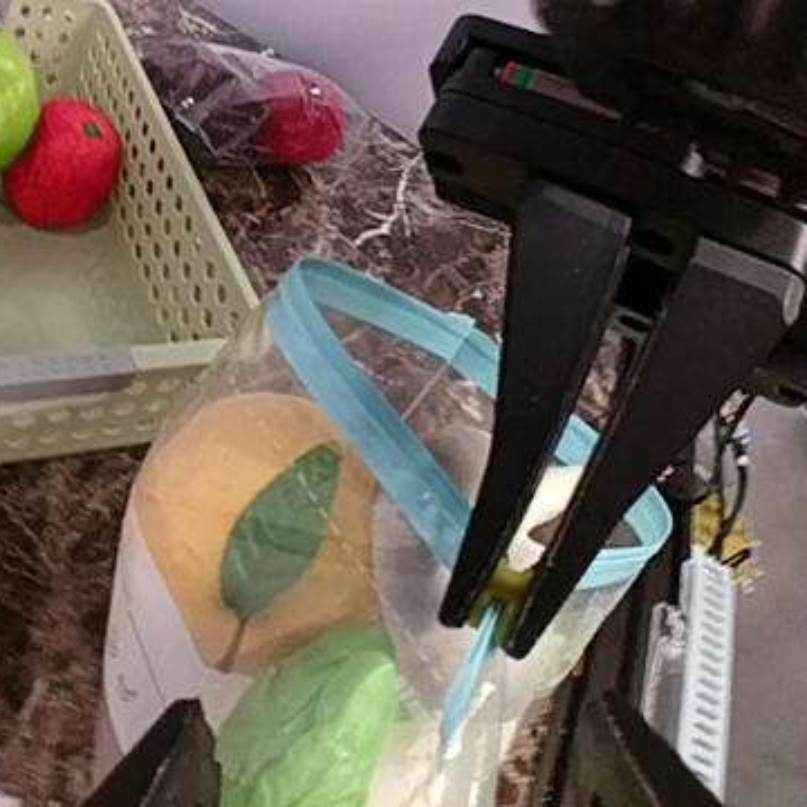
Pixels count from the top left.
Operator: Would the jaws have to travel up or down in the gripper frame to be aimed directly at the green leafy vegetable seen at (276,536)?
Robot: down
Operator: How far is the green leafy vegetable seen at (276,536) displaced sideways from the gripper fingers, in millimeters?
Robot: left 25
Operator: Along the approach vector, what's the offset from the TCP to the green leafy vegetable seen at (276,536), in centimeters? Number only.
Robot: 6.7
